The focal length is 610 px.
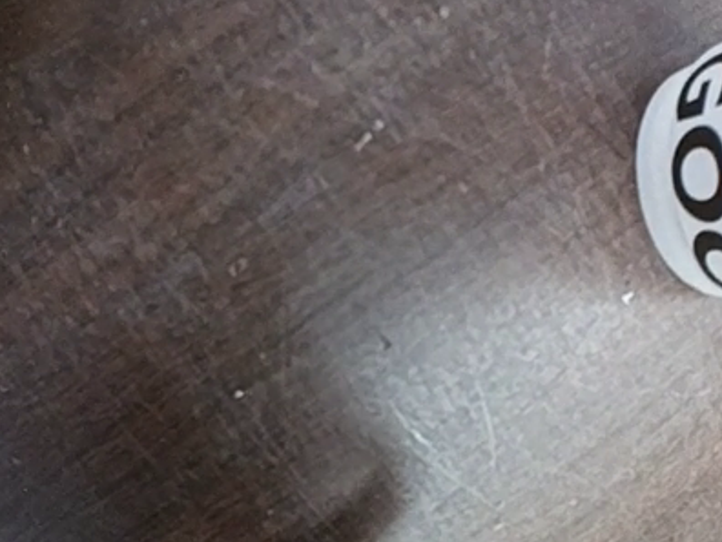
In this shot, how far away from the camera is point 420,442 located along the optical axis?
0.122 m

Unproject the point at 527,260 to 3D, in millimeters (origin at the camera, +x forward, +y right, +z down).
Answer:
(126, 35, -2)

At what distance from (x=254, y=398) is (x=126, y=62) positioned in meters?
0.068

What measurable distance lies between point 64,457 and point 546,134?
0.118 meters

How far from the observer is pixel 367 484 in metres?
0.119

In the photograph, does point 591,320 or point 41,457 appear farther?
point 591,320

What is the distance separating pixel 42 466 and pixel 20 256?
40 millimetres

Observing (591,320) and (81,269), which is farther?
(591,320)

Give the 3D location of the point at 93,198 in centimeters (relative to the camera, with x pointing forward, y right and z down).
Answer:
(10.5, -4.9, -1.4)

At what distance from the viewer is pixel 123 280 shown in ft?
0.351

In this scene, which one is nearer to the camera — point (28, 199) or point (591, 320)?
point (28, 199)

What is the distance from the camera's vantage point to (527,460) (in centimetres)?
12.8

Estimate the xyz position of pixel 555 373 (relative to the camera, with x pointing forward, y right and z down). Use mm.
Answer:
(129, 43, 22)

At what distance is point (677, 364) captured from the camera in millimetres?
137

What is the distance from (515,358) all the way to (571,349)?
14mm

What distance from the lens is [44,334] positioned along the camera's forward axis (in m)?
0.104

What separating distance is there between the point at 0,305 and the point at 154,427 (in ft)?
0.122

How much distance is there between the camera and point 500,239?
0.124 metres

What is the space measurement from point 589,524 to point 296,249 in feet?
0.314

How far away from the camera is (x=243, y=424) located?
0.371 feet

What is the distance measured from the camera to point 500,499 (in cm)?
12.7
